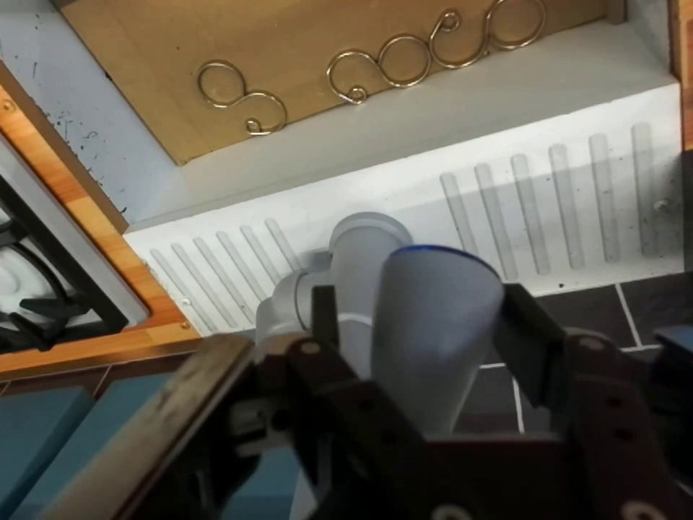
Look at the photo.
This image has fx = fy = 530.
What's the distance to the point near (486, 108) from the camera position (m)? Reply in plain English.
The range from the camera to the point near (486, 108) is 0.300 m.
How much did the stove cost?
Can't tell from the photo.
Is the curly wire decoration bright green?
No, the curly wire decoration is gold-coloured.
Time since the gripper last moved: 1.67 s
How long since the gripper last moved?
The gripper last moved 1.67 s ago.
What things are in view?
Grey pipes, gripper, stove, slotted white ledge, curly metal decoration, dark tiles
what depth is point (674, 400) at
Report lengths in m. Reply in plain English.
Point (674, 400) has a depth from the camera of 0.116 m.
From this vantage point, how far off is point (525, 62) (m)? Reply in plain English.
Point (525, 62) sits 0.326 m from the camera.
